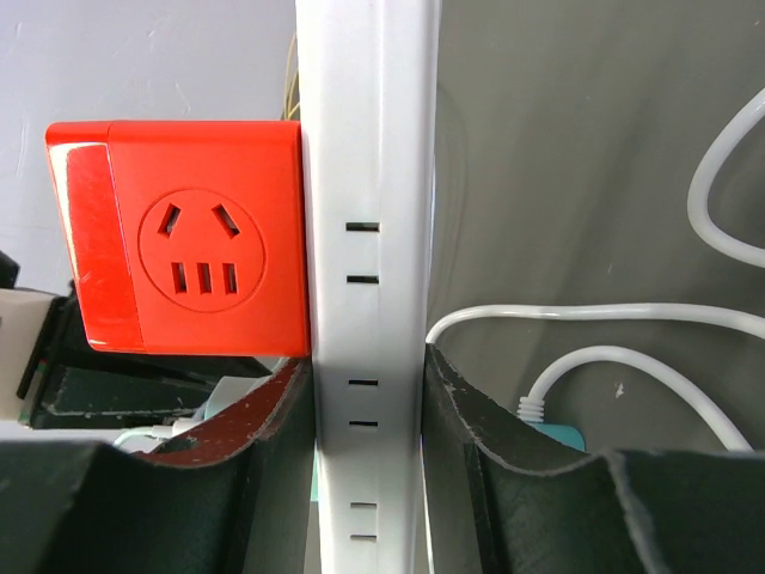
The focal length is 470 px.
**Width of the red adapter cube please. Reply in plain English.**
Just about 0.060 m.

